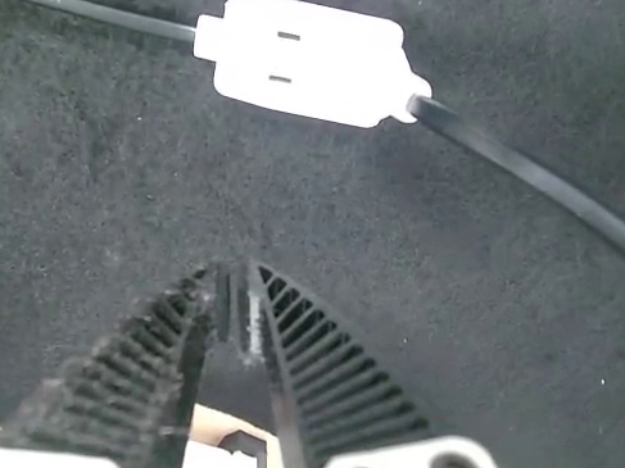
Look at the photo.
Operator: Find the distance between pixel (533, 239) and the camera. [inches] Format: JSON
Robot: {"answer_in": 8.0}
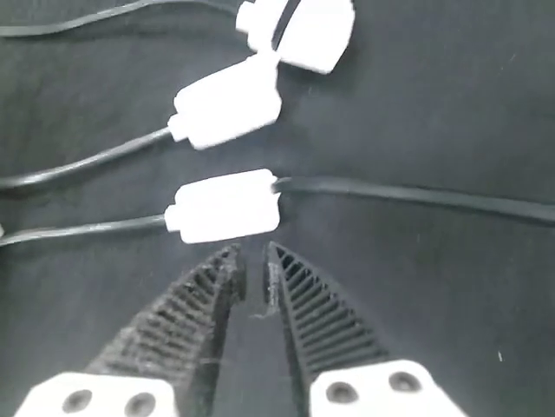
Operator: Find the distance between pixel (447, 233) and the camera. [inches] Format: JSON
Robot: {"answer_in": 8.4}
